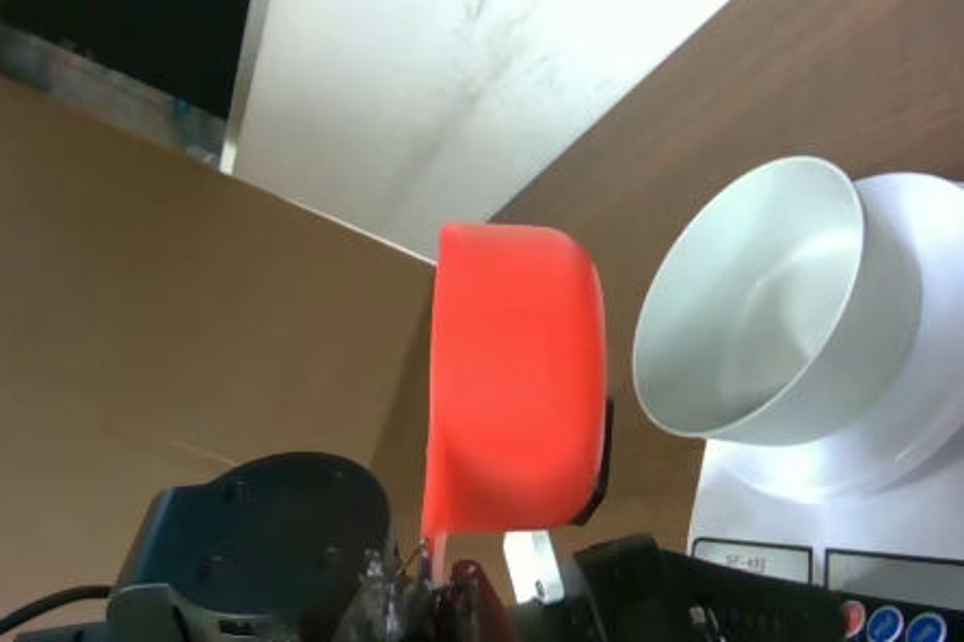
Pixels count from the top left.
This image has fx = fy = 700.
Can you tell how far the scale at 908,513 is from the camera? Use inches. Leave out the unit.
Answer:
9.6
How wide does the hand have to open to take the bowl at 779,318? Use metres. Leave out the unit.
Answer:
0.110
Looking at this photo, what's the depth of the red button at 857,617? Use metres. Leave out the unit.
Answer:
0.250
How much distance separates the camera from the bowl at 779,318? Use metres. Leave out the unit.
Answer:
0.313
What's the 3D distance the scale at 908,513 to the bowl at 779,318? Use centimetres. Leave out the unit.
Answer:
10.0
